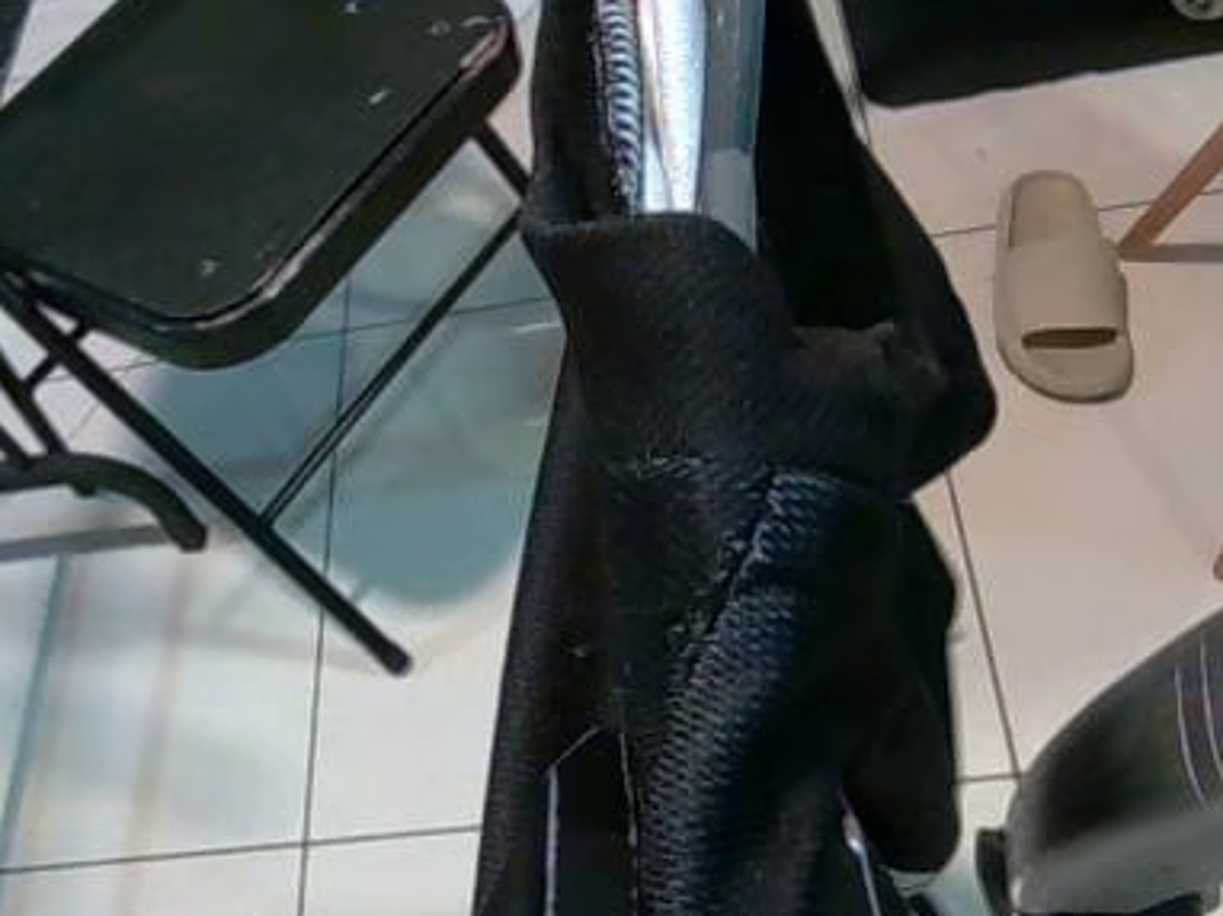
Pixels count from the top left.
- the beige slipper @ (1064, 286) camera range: 44.0 in
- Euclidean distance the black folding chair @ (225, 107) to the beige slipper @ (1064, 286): 27.9 in
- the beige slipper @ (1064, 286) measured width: 4.3 in
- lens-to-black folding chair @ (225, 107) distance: 36.2 in
